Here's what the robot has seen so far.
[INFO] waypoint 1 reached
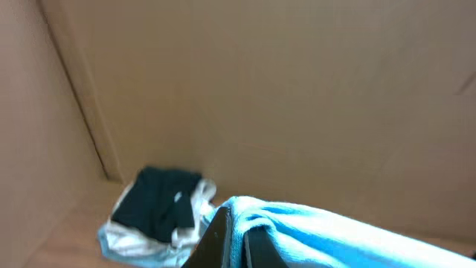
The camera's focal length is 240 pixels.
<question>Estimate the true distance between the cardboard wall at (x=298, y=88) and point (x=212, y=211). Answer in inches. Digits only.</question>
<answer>17.4</answer>
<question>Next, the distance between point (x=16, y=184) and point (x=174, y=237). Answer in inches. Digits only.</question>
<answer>15.7</answer>
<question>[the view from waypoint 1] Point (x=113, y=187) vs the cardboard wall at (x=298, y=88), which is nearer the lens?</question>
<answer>cardboard wall at (x=298, y=88)</answer>
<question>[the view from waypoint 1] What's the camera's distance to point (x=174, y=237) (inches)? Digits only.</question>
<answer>24.9</answer>
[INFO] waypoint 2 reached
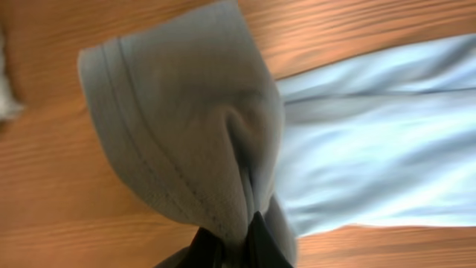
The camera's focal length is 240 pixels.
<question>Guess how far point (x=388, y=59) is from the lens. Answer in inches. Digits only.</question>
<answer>7.0</answer>
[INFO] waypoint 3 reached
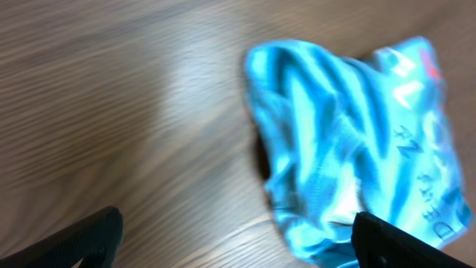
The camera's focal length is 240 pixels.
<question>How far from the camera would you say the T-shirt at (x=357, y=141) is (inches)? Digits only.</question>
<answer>7.6</answer>
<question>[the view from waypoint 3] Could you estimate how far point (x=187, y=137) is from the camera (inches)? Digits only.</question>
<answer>8.4</answer>
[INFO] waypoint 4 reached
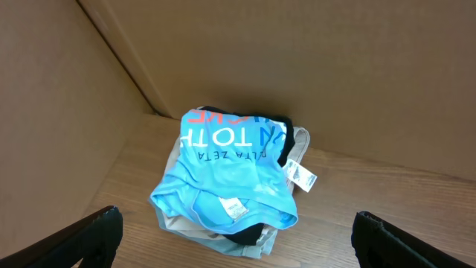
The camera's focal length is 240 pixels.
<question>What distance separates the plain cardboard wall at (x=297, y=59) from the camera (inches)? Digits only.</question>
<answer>14.0</answer>
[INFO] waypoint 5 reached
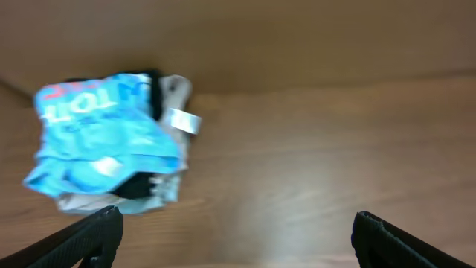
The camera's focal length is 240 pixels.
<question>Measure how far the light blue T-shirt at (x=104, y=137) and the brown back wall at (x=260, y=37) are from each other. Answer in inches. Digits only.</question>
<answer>12.4</answer>
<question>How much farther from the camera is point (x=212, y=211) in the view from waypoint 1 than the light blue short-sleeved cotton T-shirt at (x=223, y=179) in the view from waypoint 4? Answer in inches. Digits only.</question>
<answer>13.4</answer>
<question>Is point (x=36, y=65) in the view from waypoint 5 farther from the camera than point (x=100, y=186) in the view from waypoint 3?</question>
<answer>yes</answer>
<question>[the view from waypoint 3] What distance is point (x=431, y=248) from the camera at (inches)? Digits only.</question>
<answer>2.5</answer>
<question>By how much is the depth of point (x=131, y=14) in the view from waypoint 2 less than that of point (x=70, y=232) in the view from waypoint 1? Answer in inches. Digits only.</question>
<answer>21.1</answer>
